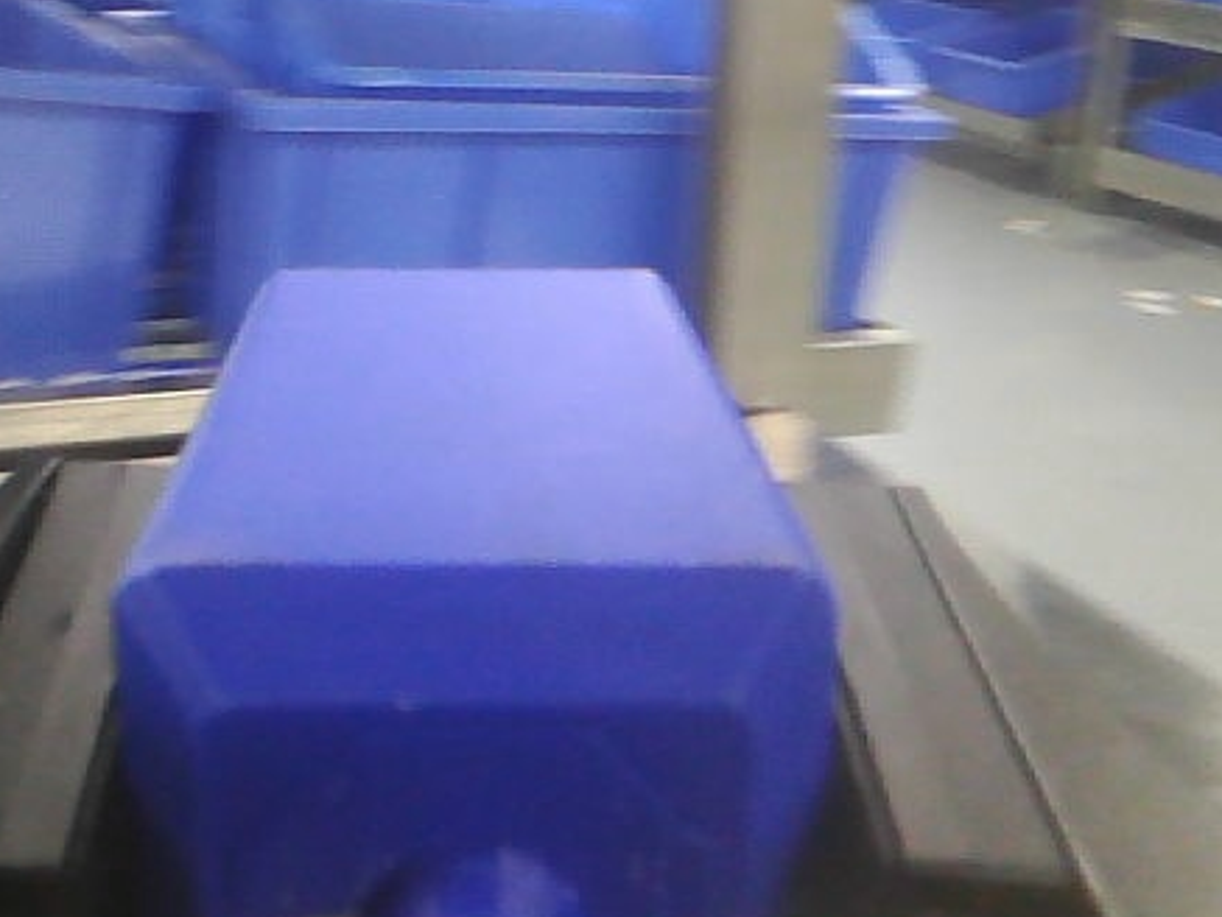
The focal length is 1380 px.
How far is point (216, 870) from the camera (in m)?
0.079
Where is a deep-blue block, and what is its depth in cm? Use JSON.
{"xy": [468, 700], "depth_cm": 7.6}
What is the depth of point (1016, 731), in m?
0.083
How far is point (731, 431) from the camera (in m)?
0.095
